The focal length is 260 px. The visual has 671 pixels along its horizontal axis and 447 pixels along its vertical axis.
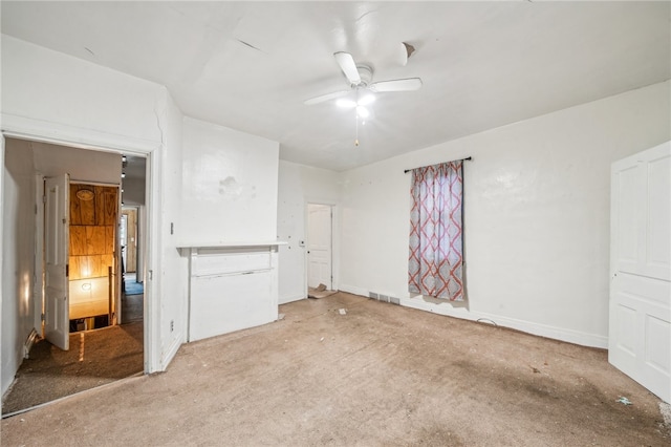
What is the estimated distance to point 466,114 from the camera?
3201 millimetres

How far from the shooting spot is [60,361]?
267 cm

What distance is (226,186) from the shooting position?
3.55 m

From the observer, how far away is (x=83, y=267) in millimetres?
3943

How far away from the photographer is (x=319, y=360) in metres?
2.74

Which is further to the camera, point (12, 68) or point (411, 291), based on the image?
point (411, 291)

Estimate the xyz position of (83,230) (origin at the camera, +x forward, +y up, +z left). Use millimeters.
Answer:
(3992, -104, 3845)

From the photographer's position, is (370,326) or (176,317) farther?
(370,326)

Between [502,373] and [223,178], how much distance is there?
3831 millimetres

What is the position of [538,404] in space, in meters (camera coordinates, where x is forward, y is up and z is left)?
(2.04, -1.41, -1.58)

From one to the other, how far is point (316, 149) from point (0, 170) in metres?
3.41

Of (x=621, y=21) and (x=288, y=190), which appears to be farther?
(x=288, y=190)

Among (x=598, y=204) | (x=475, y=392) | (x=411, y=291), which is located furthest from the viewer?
(x=411, y=291)

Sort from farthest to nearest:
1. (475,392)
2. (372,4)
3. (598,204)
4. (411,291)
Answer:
(411,291) > (598,204) > (475,392) > (372,4)

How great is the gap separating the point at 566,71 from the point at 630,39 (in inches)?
16.4

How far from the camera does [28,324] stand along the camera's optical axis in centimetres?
288

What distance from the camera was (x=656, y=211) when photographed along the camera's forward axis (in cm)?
221

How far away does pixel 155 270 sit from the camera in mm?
2451

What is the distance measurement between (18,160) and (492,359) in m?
5.11

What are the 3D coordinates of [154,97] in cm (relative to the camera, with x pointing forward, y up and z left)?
(248, 120, 171)

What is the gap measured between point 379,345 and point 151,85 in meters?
3.60

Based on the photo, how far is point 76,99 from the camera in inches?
82.6

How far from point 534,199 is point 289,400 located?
11.9ft
